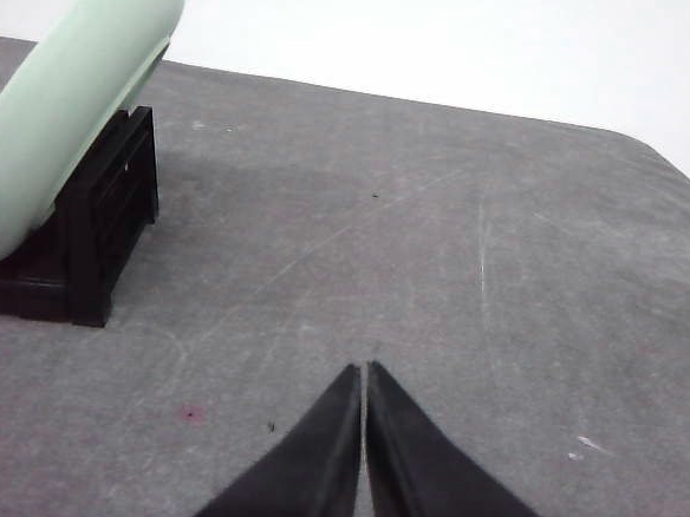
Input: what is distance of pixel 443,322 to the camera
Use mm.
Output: Roughly 327 mm from the viewpoint.
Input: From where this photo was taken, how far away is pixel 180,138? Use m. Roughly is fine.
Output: Roughly 0.49 m from the viewpoint.
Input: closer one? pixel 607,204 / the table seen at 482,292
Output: Closer: the table seen at 482,292
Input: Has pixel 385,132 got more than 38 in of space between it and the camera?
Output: No.
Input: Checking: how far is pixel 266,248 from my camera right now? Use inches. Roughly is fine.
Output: Somewhere near 14 in.
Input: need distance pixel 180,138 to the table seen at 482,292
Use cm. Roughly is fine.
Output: They're about 31 cm apart.
